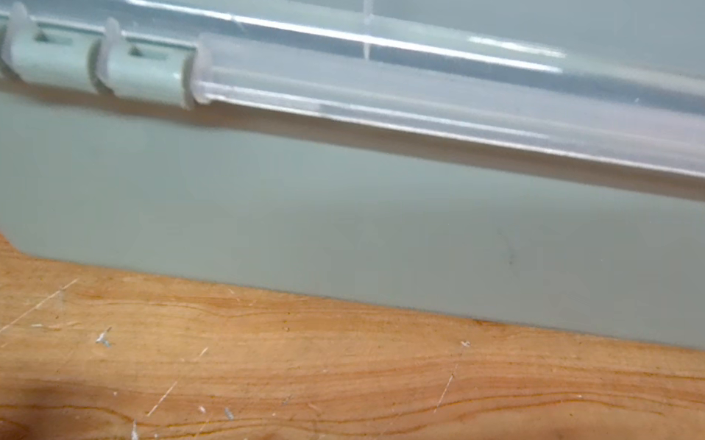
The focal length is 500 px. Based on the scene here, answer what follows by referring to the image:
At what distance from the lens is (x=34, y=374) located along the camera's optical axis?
195 mm

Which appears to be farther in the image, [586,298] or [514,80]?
[586,298]

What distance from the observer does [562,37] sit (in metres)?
0.117

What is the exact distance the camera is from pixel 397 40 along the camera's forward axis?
0.407 feet

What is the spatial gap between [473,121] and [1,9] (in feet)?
0.339

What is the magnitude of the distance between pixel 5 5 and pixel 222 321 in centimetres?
11.8

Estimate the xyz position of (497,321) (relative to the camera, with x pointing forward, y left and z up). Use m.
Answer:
(0.196, -0.061, -0.039)

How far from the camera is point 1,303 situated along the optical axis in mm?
217

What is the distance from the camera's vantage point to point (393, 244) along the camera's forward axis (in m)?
0.169

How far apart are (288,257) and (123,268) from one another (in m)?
0.074

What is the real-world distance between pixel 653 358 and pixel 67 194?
230 mm

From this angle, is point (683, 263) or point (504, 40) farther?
point (683, 263)

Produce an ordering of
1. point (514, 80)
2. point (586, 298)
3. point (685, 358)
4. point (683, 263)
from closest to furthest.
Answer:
1. point (514, 80)
2. point (683, 263)
3. point (586, 298)
4. point (685, 358)

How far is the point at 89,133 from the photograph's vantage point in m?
0.150

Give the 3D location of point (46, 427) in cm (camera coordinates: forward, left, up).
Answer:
(18.1, 10.1, -6.7)

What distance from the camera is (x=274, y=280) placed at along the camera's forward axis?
0.665 ft

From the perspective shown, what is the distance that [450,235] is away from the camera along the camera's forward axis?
0.160 metres

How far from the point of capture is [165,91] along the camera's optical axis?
0.374 ft

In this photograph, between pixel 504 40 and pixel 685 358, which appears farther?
pixel 685 358

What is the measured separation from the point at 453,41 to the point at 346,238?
7.1 cm

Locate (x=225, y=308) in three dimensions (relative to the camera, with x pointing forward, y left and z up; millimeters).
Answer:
(214, 50, -35)

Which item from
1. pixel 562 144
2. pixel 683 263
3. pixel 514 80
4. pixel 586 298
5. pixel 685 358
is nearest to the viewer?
pixel 562 144

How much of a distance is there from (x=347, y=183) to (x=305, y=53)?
0.137 ft
